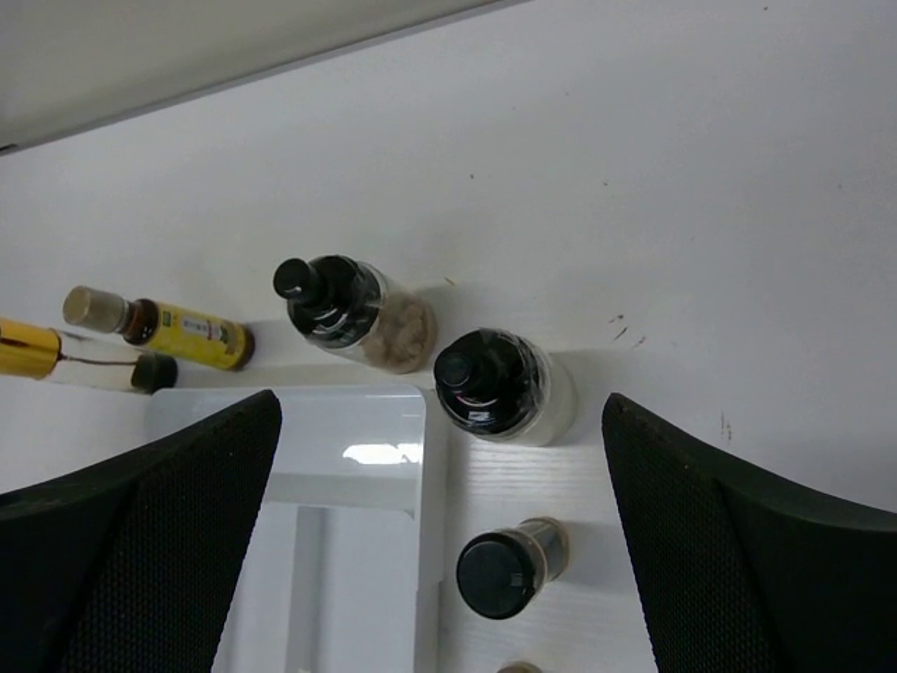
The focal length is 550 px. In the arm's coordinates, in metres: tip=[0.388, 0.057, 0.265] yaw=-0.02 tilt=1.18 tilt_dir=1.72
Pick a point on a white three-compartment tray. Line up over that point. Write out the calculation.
White three-compartment tray: at (338, 589)
Spot straight below the gripper: (595, 453)
Offset right in the image ≈ -0.195 m
Offset up in the image ≈ -0.096 m
Image right, in the arm's axes = (cos(yaw), sin(yaw)) = (cos(-0.02), sin(-0.02)) = (1.000, -0.020)
Image up, in the arm's axes = (-sin(yaw), cos(yaw)) = (0.020, 1.000)
Move = offset right × image right + offset up × image up = -0.195 × (1.000, -0.020) + (-0.096) × (0.020, 1.000) = (-0.197, -0.092) m
Goal = tip + move = (0.388, 0.057) + (-0.197, -0.092) = (0.191, -0.035) m
Length of the move = √((-0.197)² + (-0.092)²) = 0.217 m
Lined up before moving (within 0.02 m)? 0.217 ≥ 0.02, so no
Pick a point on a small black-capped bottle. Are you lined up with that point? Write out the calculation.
Small black-capped bottle: at (502, 391)
Spot straight below the gripper: (595, 453)
Offset right in the image ≈ -0.024 m
Offset up in the image ≈ 0.025 m
Image right, in the arm's axes = (cos(yaw), sin(yaw)) = (cos(-0.02), sin(-0.02)) = (1.000, -0.020)
Image up, in the arm's axes = (-sin(yaw), cos(yaw)) = (0.020, 1.000)
Move = offset right × image right + offset up × image up = -0.024 × (1.000, -0.020) + 0.025 × (0.020, 1.000) = (-0.024, 0.025) m
Goal = tip + move = (0.388, 0.057) + (-0.024, 0.025) = (0.364, 0.082) m
Length of the move = √((-0.024)² + 0.025²) = 0.035 m
Lined up (within 0.02 m)? 0.035 ≥ 0.02, so no
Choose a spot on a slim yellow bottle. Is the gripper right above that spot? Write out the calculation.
Slim yellow bottle: at (173, 330)
Spot straight below the gripper: (595, 453)
Offset right in the image ≈ -0.295 m
Offset up in the image ≈ 0.093 m
Image right, in the arm's axes = (cos(yaw), sin(yaw)) = (cos(-0.02), sin(-0.02)) = (1.000, -0.020)
Image up, in the arm's axes = (-sin(yaw), cos(yaw)) = (0.020, 1.000)
Move = offset right × image right + offset up × image up = -0.295 × (1.000, -0.020) + 0.093 × (0.020, 1.000) = (-0.293, 0.099) m
Goal = tip + move = (0.388, 0.057) + (-0.293, 0.099) = (0.095, 0.156) m
Length of the move = √((-0.293)² + 0.099²) = 0.309 m
Lined up (within 0.02 m)? 0.309 ≥ 0.02, so no
